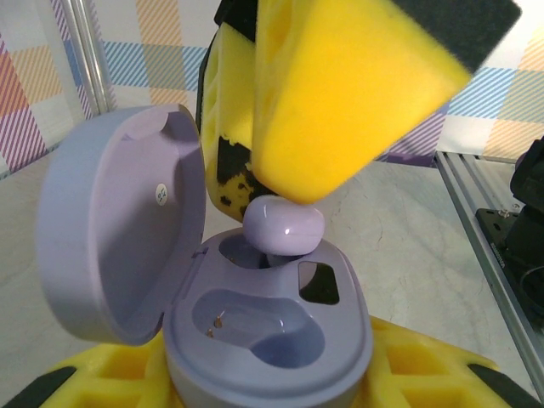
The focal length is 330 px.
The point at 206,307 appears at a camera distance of 2.6 inches.
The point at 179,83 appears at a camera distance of 27.9 inches.
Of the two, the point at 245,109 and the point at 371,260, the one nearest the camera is the point at 245,109.
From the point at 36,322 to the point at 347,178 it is 14.4 inches.
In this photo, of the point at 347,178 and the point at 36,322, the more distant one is the point at 36,322.
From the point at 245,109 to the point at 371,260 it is 13.8 inches.
